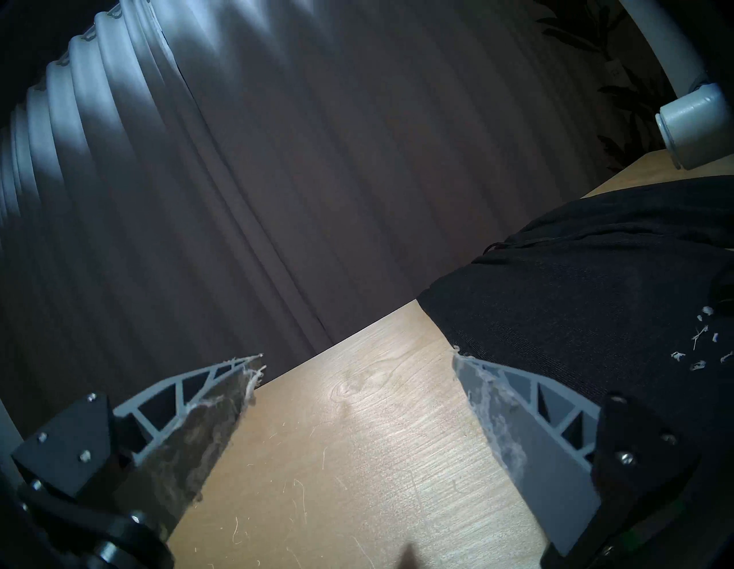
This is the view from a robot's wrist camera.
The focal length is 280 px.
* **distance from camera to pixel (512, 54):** 104.7 cm.
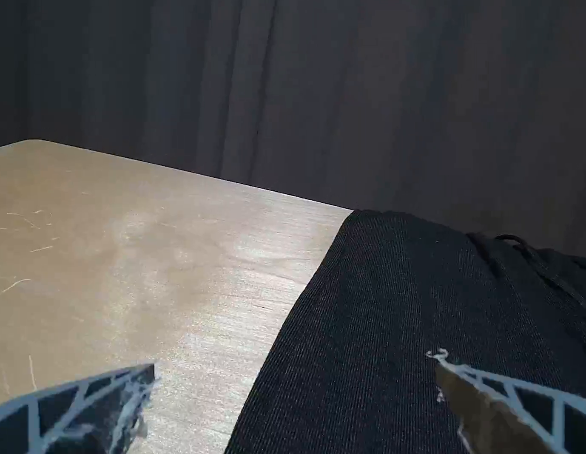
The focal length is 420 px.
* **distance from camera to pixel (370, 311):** 28.0 cm.
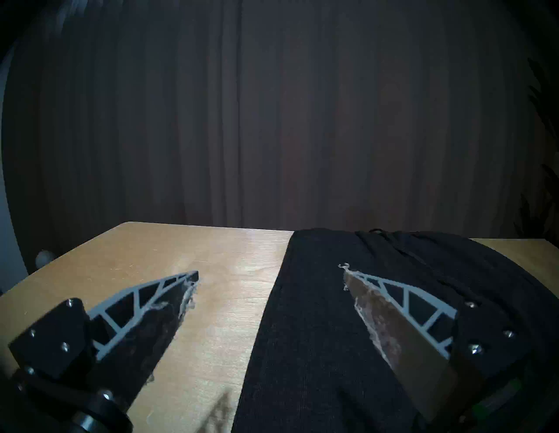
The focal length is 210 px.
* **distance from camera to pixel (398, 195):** 104.2 cm.
